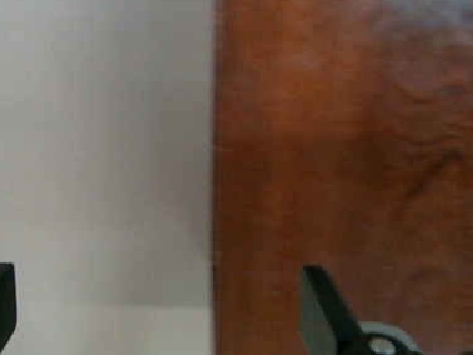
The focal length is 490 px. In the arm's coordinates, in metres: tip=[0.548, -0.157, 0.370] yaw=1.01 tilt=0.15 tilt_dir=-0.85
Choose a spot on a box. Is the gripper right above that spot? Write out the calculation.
Box: at (397, 176)
Spot straight below the gripper: (192, 82)
Offset right in the image ≈ 0.144 m
Offset up in the image ≈ -0.026 m
Image right, in the arm's axes = (cos(yaw), sin(yaw)) = (cos(1.01), sin(1.01)) = (0.532, 0.847)
Image up, in the arm's axes = (-sin(yaw), cos(yaw)) = (-0.847, 0.532)
Move = offset right × image right + offset up × image up = 0.144 × (0.532, 0.847) + (-0.026) × (-0.847, 0.532) = (0.099, 0.108) m
Target = tip + move = (0.548, -0.157) + (0.099, 0.108) = (0.647, -0.049) m
Distance to move = √(0.099² + 0.108²) = 0.147 m
Lined up (within 0.02 m)? 0.147 ≥ 0.02, so no
